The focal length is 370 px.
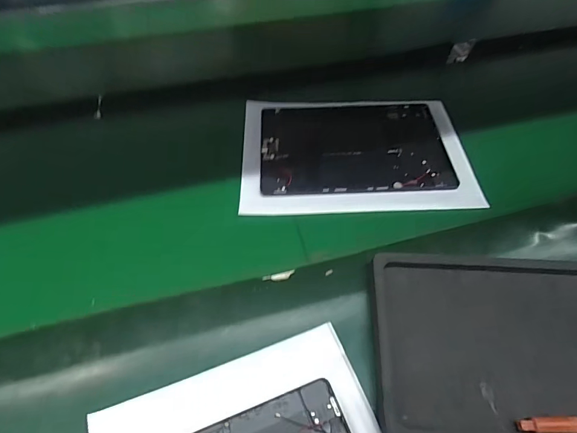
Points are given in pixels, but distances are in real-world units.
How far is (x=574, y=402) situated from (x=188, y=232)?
1.453 feet

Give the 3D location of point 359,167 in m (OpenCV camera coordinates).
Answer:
(0.087, -0.060, 0.446)

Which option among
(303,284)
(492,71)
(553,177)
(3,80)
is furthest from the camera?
(3,80)

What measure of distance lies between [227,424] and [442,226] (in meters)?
0.277

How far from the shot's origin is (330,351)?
0.318 meters

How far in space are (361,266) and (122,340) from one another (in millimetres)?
228

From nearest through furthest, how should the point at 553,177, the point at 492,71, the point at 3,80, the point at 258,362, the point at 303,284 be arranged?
the point at 258,362 < the point at 303,284 < the point at 553,177 < the point at 492,71 < the point at 3,80

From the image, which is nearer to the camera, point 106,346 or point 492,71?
point 106,346

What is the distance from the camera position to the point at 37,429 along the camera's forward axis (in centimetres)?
28.8

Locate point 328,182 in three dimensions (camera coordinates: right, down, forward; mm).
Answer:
(48, -40, 431)

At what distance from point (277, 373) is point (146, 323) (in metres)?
0.125

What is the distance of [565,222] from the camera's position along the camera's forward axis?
1.253 feet

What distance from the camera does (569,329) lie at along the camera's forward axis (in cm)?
32.0

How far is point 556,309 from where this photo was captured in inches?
13.11

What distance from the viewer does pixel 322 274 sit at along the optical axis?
14.22 inches

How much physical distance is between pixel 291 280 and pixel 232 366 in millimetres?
95

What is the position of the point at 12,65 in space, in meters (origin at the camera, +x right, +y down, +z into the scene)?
(-0.552, -0.303, 0.758)

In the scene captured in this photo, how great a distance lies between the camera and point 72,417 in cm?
29.2

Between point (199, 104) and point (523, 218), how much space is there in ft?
1.432

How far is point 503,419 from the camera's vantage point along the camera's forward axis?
0.912ft

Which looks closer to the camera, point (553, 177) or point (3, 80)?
point (553, 177)

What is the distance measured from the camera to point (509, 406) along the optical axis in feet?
0.926
